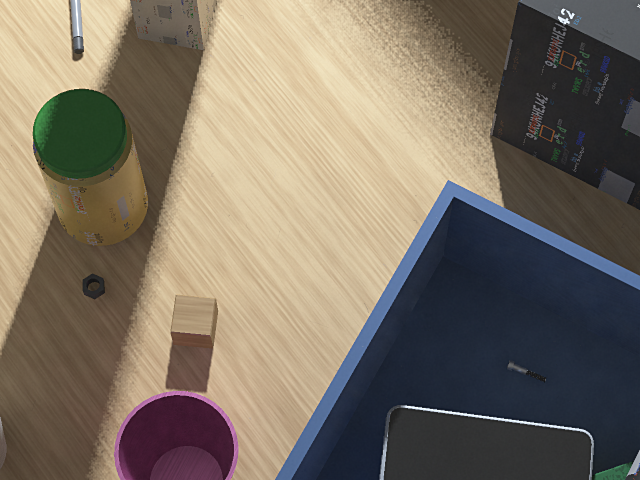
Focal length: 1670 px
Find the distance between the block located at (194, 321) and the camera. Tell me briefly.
Measured from the camera, the block located at (194, 321) is 1.24m away.
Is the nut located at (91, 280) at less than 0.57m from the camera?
No
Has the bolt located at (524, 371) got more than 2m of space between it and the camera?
No
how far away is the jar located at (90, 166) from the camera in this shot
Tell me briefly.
From where the picture was taken, the jar located at (90, 166) is about 1.17m away.
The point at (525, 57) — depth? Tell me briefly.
In camera coordinates, the point at (525, 57) has a depth of 1.20m.
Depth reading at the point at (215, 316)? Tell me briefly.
Measured from the camera, the point at (215, 316) is 1.26m away.
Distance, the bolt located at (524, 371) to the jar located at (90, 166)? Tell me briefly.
The bolt located at (524, 371) and the jar located at (90, 166) sit about 0.36m from each other.
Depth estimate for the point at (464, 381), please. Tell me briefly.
From the lens, the point at (464, 381) is about 1.25m away.
